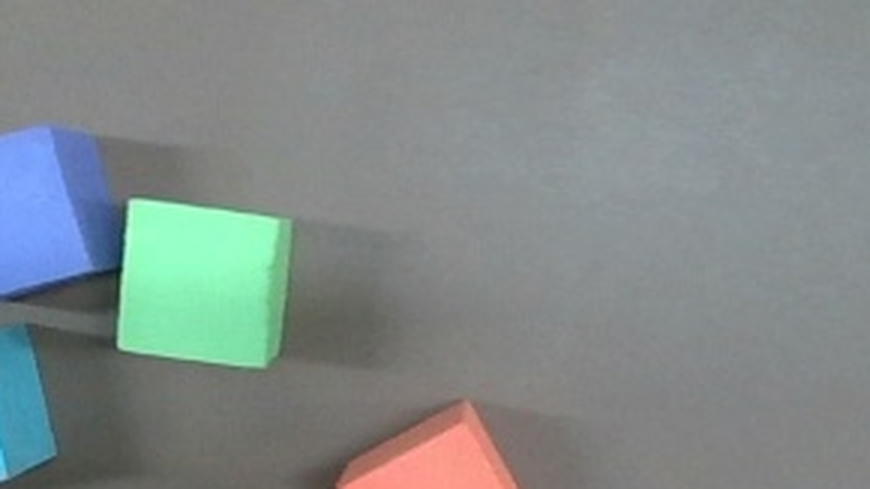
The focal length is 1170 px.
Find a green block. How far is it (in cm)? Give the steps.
Location: (208, 271)
Endpoints: (125, 275), (286, 294)
Apparent size = √((286 − 125)² + (294 − 275)²) = 162 px
Real size ≈ 6.3 cm
Distance from the camera = focal length × real size / apparent size = 1170 × 6.3 / 162 = 45.5 cm
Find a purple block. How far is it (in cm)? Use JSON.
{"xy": [19, 214], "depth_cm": 45.3}
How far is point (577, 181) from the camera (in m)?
0.505
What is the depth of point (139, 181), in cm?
50.8
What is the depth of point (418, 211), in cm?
50.8
